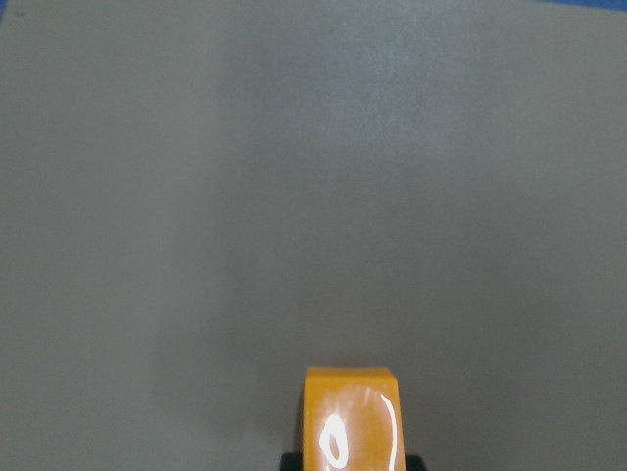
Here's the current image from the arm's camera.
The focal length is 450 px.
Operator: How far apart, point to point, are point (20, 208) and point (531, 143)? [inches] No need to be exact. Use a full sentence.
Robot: The estimated distance from point (531, 143) to point (20, 208) is 8in.
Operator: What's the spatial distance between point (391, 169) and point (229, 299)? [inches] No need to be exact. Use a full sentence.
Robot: A straight line from point (391, 169) to point (229, 299) would be 3in long.
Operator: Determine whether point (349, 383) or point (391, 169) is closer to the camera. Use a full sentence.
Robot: Between point (349, 383) and point (391, 169), the one closer to the camera is point (349, 383).
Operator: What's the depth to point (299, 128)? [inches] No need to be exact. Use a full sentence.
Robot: The distance between the lens and point (299, 128) is 7in.
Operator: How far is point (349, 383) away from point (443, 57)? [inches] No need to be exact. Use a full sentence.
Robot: As the crow flies, point (349, 383) to point (443, 57) is 5in.
